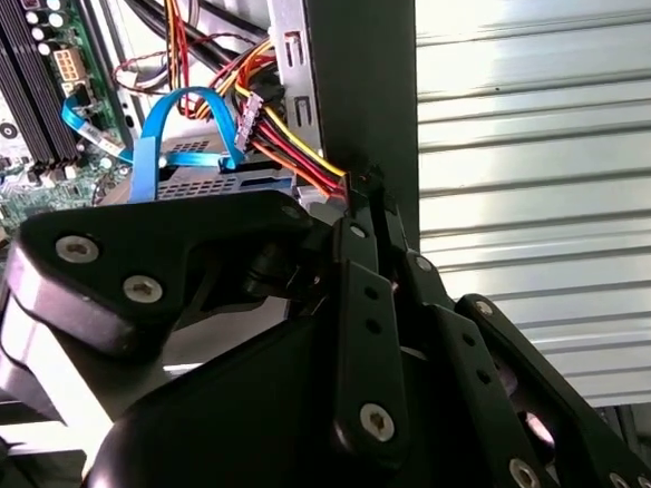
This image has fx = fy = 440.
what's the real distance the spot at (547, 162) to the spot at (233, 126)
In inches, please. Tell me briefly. The Euclidean distance from the spot at (547, 162) to the spot at (233, 126) measures 10.3 inches.
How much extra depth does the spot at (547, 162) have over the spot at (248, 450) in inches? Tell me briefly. In this image, the spot at (547, 162) is behind the spot at (248, 450) by roughly 11.4 inches.
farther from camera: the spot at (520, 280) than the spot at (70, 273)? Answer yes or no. Yes
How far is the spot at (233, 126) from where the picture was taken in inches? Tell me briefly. The camera is separated from the spot at (233, 126) by 8.6 inches.
